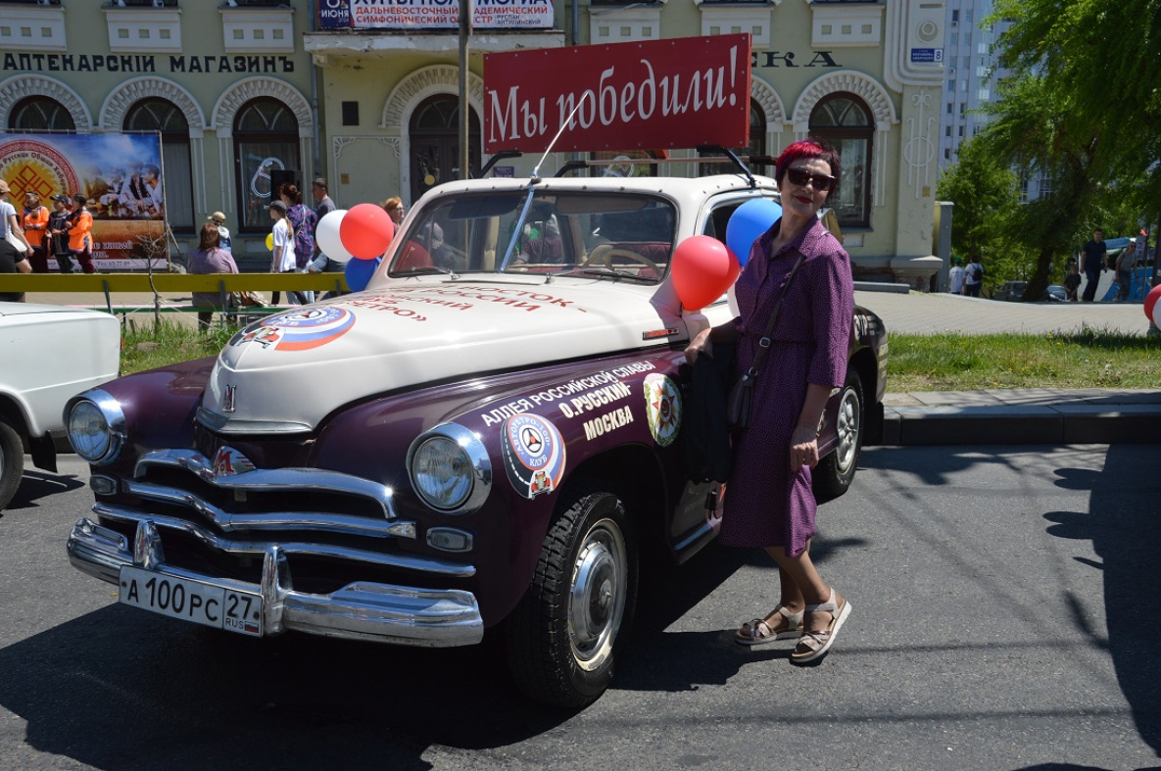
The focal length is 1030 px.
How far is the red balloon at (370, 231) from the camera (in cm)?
547.7
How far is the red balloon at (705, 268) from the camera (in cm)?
412.1
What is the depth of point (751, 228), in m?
4.551
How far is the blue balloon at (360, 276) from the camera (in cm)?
569.5
